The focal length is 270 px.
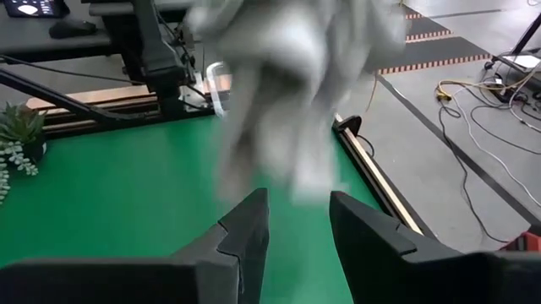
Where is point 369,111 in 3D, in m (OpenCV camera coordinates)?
(0.767, -0.335, 2.176)

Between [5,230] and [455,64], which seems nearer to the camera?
[5,230]

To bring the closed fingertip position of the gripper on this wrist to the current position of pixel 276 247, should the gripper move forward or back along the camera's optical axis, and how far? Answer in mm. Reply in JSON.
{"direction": "forward", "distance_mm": 358}

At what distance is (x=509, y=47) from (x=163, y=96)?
13.063 ft

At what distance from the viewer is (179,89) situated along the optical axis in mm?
651

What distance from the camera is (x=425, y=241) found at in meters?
0.065

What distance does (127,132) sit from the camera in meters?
0.639

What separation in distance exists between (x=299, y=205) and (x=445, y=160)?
1726 millimetres

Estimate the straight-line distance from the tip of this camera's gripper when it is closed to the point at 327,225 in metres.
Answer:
0.411

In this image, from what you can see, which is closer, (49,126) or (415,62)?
(49,126)

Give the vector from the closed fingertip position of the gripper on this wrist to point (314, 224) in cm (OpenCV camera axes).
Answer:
(6.3, 11.0, 38.8)

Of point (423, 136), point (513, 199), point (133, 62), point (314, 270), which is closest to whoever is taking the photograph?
point (314, 270)

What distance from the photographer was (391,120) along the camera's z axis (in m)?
2.113

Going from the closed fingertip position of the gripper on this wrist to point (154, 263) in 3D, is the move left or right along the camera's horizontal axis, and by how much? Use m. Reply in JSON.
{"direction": "left", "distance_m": 0.026}

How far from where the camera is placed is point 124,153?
23.37 inches

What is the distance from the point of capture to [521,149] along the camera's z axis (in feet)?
6.382

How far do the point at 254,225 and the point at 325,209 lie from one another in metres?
0.466

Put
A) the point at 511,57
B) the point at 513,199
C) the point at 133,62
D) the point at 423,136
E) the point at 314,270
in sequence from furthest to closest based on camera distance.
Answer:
the point at 511,57 → the point at 423,136 → the point at 513,199 → the point at 133,62 → the point at 314,270

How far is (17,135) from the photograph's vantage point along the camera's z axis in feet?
1.660

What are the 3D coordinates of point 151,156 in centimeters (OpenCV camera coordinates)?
(-26.5, 0.6, 59.2)

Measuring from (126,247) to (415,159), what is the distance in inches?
72.47

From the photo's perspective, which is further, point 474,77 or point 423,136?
point 474,77

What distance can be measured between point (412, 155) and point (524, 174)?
2.341ft

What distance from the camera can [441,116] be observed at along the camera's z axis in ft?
7.138

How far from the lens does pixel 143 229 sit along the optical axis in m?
0.475

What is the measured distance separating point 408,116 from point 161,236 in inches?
84.77

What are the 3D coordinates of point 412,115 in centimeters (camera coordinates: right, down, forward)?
(110.4, -30.7, 216.8)
